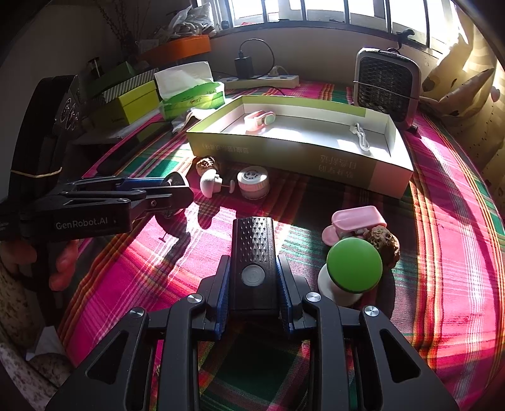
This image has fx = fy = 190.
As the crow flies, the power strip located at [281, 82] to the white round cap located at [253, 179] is 41 cm.
